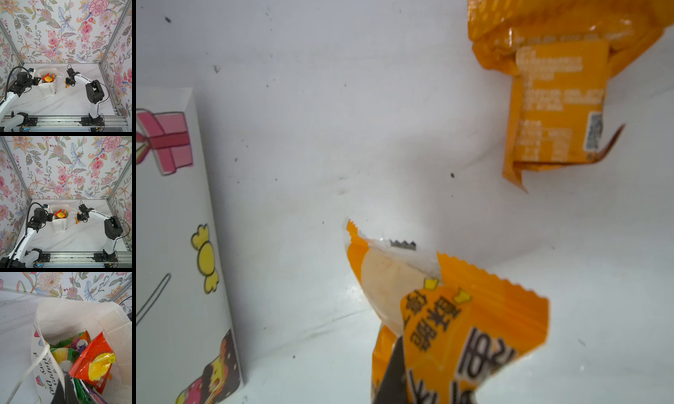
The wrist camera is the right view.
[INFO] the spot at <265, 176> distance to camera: 16.9 centimetres
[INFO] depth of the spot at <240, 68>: 16.1 centimetres
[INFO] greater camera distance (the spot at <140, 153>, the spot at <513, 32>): The spot at <140, 153>
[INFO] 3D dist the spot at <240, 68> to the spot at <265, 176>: 6.1 centimetres
